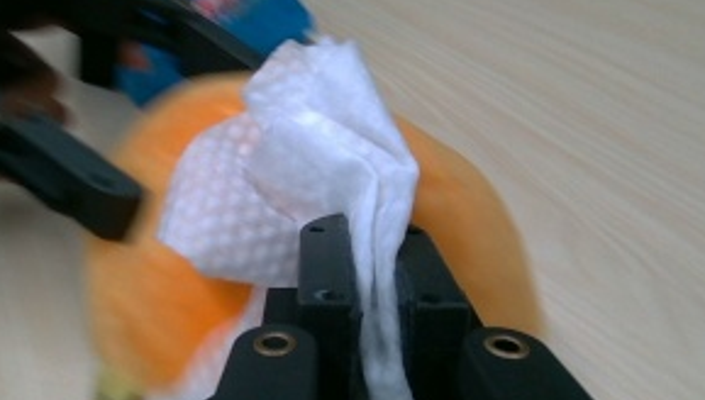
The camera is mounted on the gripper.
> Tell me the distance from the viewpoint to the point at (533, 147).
11 inches
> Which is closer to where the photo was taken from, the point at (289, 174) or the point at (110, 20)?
The point at (289, 174)
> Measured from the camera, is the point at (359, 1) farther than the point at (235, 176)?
Yes
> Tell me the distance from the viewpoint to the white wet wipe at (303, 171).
5 inches
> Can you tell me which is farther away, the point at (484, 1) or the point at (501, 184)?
The point at (484, 1)
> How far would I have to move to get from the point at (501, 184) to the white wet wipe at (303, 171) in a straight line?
6 inches
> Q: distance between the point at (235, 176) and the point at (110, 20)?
4 inches
